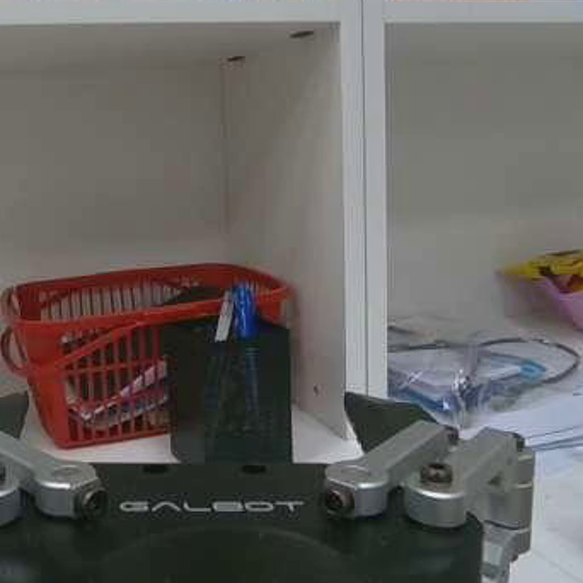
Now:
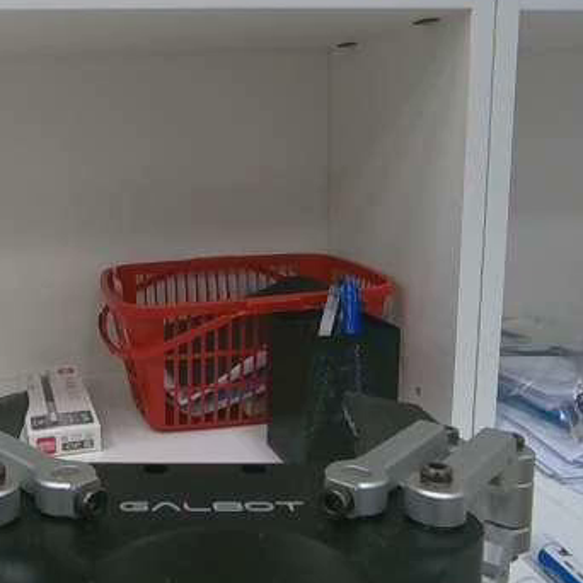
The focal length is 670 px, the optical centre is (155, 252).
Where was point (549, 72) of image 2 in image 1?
[428, 82]
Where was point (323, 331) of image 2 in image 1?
[219, 337]
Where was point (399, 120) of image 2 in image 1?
[285, 129]
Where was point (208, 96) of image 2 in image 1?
[104, 112]
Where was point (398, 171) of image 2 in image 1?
[286, 179]
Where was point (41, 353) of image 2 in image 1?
out of view
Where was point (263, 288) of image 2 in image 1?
[168, 299]
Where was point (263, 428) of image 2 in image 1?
[167, 438]
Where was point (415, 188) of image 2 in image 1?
[302, 194]
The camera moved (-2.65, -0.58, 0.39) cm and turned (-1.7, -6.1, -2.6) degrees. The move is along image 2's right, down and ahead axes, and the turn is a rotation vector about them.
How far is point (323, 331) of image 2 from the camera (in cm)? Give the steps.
In image 1: (219, 337)
Lens distortion: small
With the camera's turn undone = (219, 337) rotated by (1.7, 6.1, 2.6) degrees = (288, 323)
Shift in x = 288 − 323 = -35 px
Pixels from centre = 288 − 155 = 133 px
Depth = (focal length × move right − pixels from centre × move ahead) ÷ shift = (670 × (-2.65) − 133 × 0.39) ÷ (-35) = (-1775.5 − 51.87) ÷ (-35) = -1827.37 ÷ (-35) = 52.2 cm
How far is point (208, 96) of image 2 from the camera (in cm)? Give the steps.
In image 1: (104, 112)
Lens distortion: small
With the camera's turn undone = (104, 112) rotated by (1.7, 6.1, 2.6) degrees = (182, 91)
Shift in x = 182 − 208 = -26 px
Pixels from centre = 182 − 155 = 27 px
Depth = (focal length × move right − pixels from centre × move ahead) ÷ shift = (670 × (-2.65) − 27 × 0.39) ÷ (-26) = (-1775.5 − 10.53) ÷ (-26) = -1786.03 ÷ (-26) = 68.7 cm
